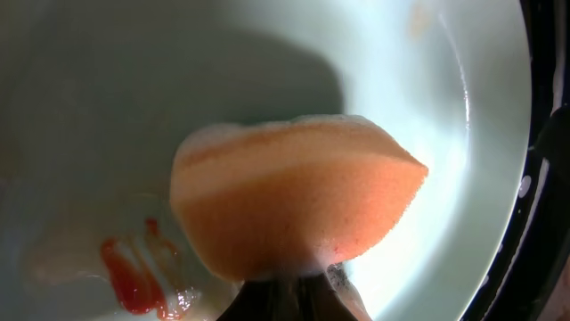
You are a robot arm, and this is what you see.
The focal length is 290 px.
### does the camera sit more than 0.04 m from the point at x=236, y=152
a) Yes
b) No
a

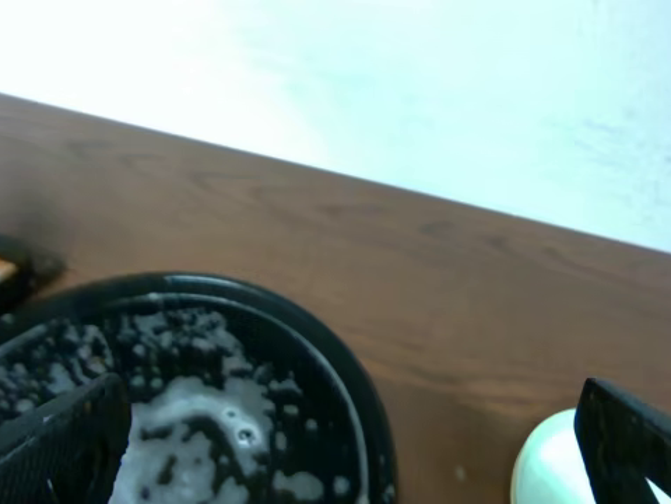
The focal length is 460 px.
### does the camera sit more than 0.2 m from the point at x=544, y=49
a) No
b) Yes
b

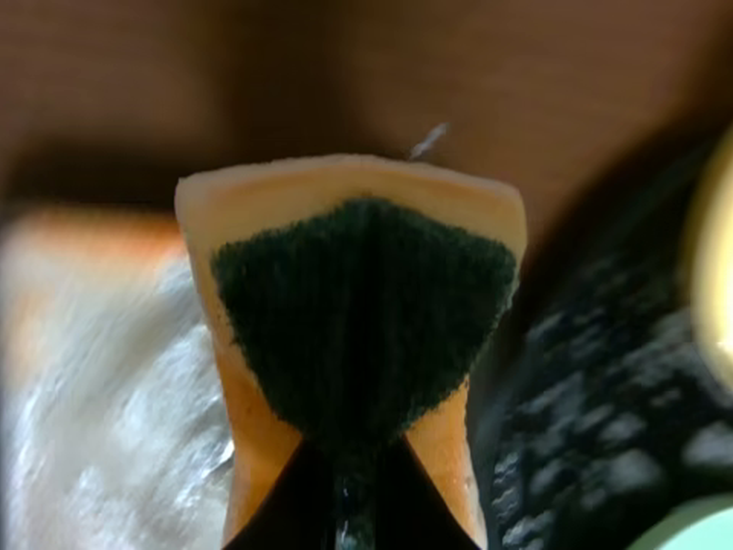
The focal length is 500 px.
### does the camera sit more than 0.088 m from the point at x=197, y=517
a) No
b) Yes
b

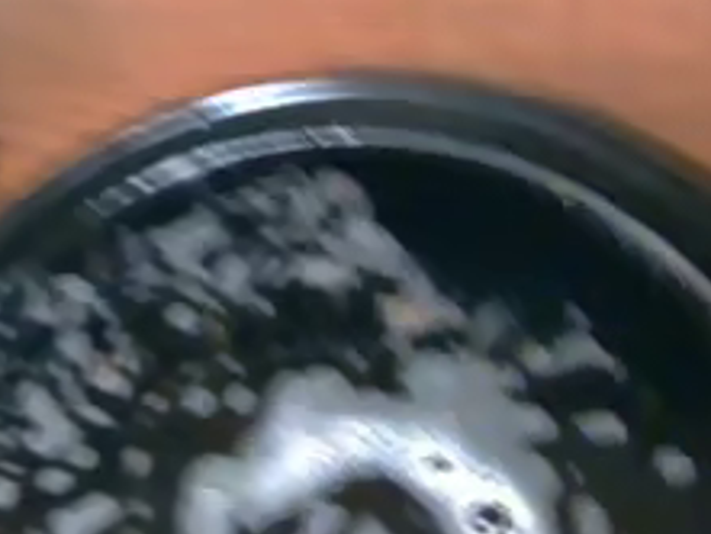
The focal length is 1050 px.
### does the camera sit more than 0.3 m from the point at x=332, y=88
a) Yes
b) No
a

